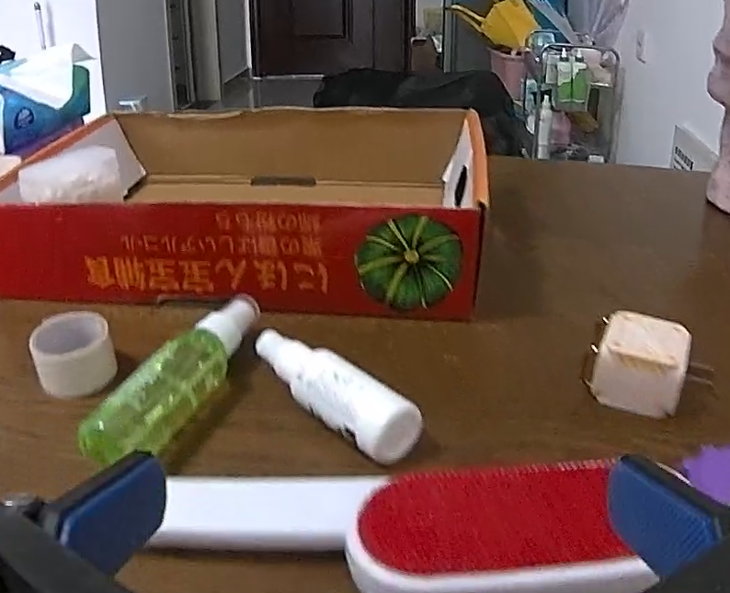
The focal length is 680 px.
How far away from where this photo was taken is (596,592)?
0.21 meters

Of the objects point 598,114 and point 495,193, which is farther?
point 598,114

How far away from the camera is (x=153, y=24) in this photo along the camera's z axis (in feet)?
10.53

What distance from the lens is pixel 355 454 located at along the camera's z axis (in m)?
0.30

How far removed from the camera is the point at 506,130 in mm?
1586

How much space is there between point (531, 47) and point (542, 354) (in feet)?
6.73

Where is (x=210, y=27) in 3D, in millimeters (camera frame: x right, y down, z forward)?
(-945, -1624, 3845)

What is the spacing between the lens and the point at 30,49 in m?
2.62

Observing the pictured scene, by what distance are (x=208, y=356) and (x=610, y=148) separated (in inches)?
79.12

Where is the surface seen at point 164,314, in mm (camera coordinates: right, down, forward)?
(-123, 11, 406)

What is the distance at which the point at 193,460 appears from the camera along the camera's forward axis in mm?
294

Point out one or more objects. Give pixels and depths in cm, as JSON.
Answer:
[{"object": "tape roll", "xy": [73, 354], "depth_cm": 32.5}, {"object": "white plug adapter", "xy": [641, 363], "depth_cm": 30.4}, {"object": "red cardboard box", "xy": [241, 260], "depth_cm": 38.8}, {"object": "green spray bottle", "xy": [163, 393], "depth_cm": 29.3}, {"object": "red lint brush", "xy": [480, 531], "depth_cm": 22.0}, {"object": "white spray bottle", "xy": [342, 393], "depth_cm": 29.5}]

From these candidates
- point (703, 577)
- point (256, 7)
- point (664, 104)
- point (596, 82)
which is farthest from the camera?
point (256, 7)

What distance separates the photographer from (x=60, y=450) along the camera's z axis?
0.30m

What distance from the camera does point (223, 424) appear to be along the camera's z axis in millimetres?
317

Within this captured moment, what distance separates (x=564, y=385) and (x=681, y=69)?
1391 mm

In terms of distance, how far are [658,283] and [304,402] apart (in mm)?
265

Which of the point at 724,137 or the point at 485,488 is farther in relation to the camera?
the point at 724,137
